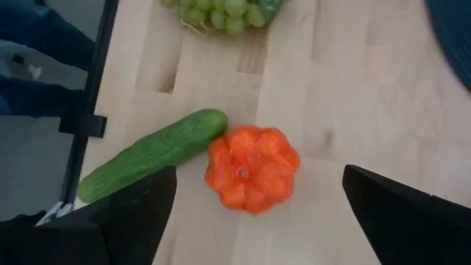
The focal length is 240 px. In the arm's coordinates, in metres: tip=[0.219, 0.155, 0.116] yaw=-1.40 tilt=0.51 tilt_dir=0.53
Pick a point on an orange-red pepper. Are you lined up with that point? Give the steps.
Orange-red pepper: pixel (252, 168)
Spot straight below the gripper: (268, 169)
Error right in the image: about -0.012 m
Error up in the image: about 0.001 m
Image right, in the arm's axes = (cos(yaw), sin(yaw)) = (cos(-1.40), sin(-1.40)) = (0.170, -0.985)
Image up, in the arm's axes = (-sin(yaw), cos(yaw)) = (0.985, 0.170)
Move = error right * image right + error up * image up = -0.012 * (0.170, -0.985) + 0.001 * (0.985, 0.170) = (-0.001, 0.012) m
Goal = tip + move = (0.219, 0.155) + (-0.001, 0.012) = (0.218, 0.167) m
Distance to move = sqrt((-0.001)^2 + 0.012^2) = 0.012 m
Lined up (within 0.02 m)? 0.012 < 0.02, so yes
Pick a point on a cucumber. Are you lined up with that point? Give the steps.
Cucumber: pixel (151, 154)
Spot straight below the gripper: (268, 169)
Error right in the image: about -0.107 m
Error up in the image: about 0.012 m
Image right, in the arm's axes = (cos(yaw), sin(yaw)) = (cos(-1.40), sin(-1.40)) = (0.170, -0.985)
Image up, in the arm's axes = (-sin(yaw), cos(yaw)) = (0.985, 0.170)
Move = error right * image right + error up * image up = -0.107 * (0.170, -0.985) + 0.012 * (0.985, 0.170) = (-0.006, 0.107) m
Goal = tip + move = (0.219, 0.155) + (-0.006, 0.107) = (0.213, 0.262) m
Distance to move = sqrt((-0.006)^2 + 0.107^2) = 0.107 m
Lined up (within 0.02 m)? 0.107 >= 0.02, so no
